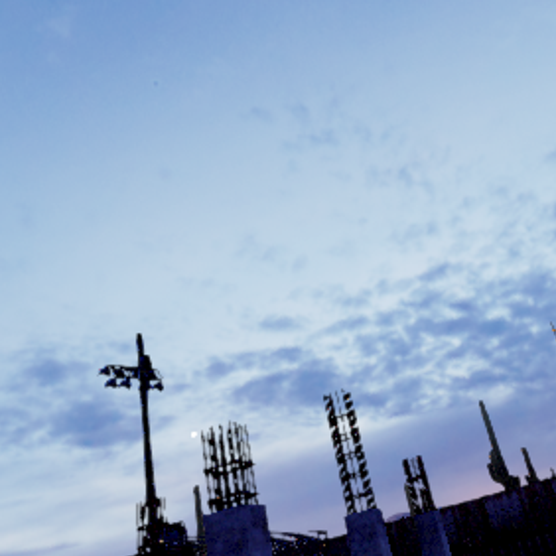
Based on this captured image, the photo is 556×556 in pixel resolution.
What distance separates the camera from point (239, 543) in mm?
8213

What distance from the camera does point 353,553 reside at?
12.4 m

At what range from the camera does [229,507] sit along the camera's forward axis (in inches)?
335

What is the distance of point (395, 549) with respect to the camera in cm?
3781

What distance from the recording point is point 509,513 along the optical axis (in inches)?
1394

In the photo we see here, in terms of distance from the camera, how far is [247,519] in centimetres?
833

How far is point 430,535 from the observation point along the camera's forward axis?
1647 cm
